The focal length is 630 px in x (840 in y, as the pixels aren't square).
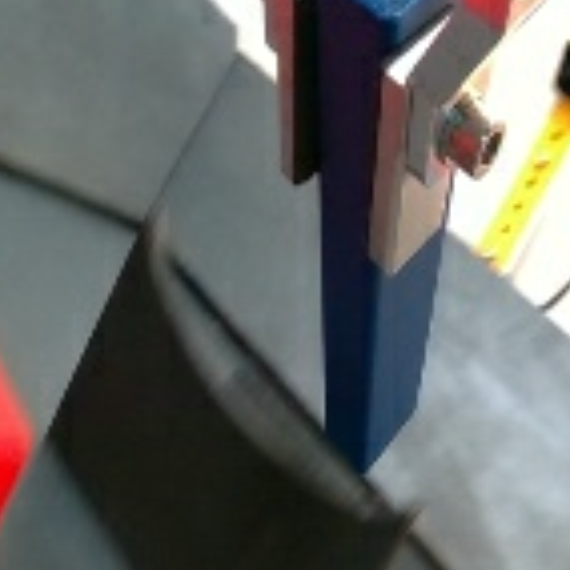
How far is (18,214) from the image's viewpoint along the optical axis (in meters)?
0.380

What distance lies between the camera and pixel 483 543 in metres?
0.382

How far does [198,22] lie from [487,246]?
31.9 cm

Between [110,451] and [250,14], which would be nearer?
[110,451]

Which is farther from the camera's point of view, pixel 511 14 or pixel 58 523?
pixel 58 523

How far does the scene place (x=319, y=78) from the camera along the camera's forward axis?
0.411ft

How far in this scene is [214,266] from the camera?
50.2cm

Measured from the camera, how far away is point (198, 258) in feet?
1.665

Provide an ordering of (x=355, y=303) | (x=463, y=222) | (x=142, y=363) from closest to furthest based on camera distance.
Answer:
(x=355, y=303) → (x=142, y=363) → (x=463, y=222)

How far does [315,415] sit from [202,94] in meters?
0.291

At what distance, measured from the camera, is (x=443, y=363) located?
0.457 metres

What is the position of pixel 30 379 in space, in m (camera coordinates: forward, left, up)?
(0.256, 0.102, -0.029)

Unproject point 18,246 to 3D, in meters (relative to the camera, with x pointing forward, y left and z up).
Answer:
(0.347, 0.144, 0.015)

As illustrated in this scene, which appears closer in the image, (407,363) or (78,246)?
(407,363)

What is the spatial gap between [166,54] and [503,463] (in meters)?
0.383

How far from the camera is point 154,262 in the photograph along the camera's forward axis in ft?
0.714

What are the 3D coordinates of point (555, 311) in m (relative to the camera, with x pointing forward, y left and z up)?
(0.583, -0.257, -0.019)

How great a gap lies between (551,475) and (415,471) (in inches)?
3.69

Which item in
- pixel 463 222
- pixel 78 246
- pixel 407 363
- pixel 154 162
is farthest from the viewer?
pixel 463 222

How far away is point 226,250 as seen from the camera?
0.513m

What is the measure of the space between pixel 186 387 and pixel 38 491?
5.6 cm

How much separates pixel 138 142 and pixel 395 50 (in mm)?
441

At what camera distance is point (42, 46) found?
44.7 centimetres
